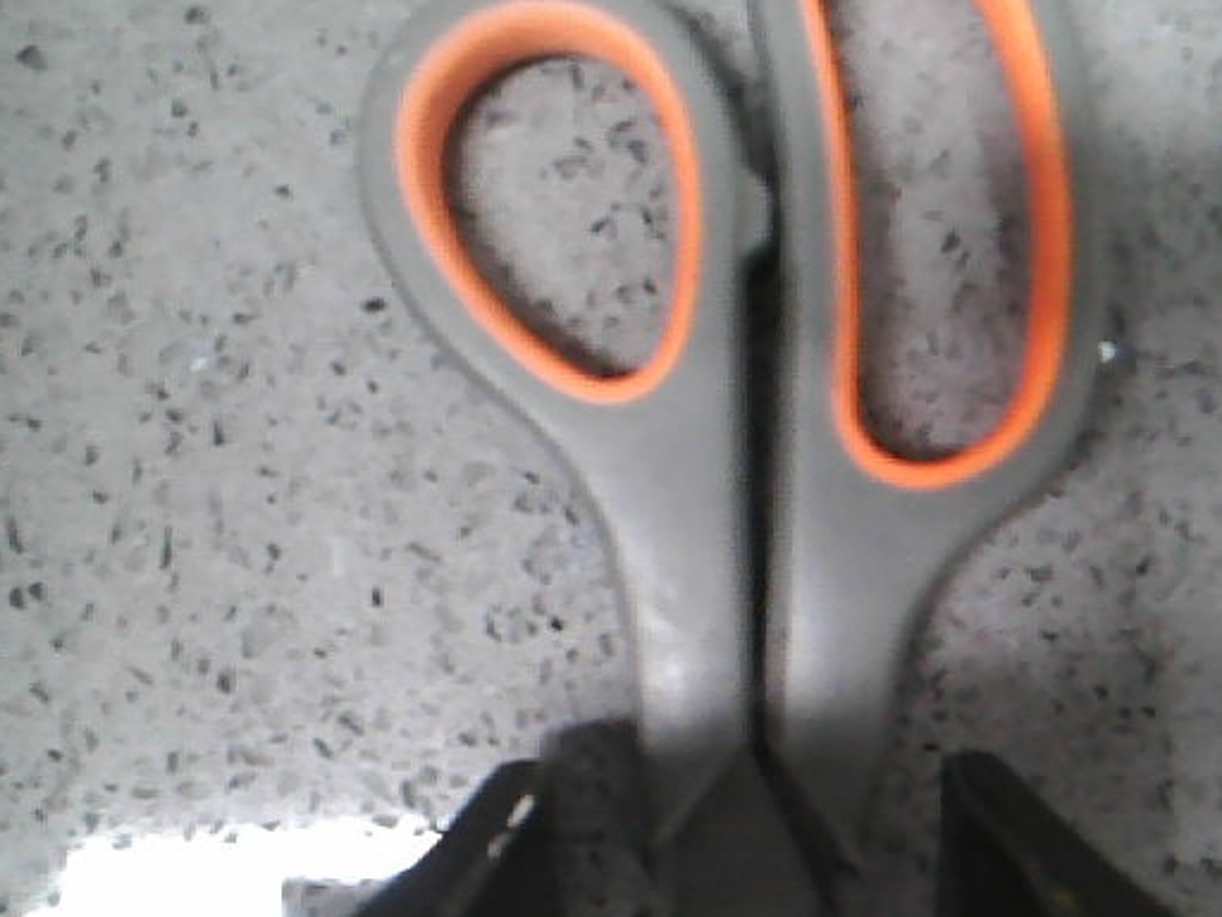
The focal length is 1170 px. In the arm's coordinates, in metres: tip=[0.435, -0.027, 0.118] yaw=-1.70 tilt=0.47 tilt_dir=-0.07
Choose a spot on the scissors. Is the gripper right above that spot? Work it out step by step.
Scissors: pixel (767, 691)
Where the gripper would land: (770, 839)
Gap right in the image ≈ 0.000 m
Gap up in the image ≈ 0.015 m
Image right, in the arm's axes = (cos(yaw), sin(yaw)) = (cos(-1.70), sin(-1.70)) = (-0.129, -0.992)
Image up, in the arm's axes = (-sin(yaw), cos(yaw)) = (0.992, -0.129)
Move = gap right × image right + gap up × image up = 0.000 × (-0.129, -0.992) + 0.015 × (0.992, -0.129) = (0.015, -0.002) m
Target = tip + move = (0.435, -0.027) + (0.015, -0.002) = (0.450, -0.029) m
Length of the move = √(0.015² + (-0.002)²) = 0.015 m
Lined up (within 0.02 m)? 0.015 < 0.02, so yes
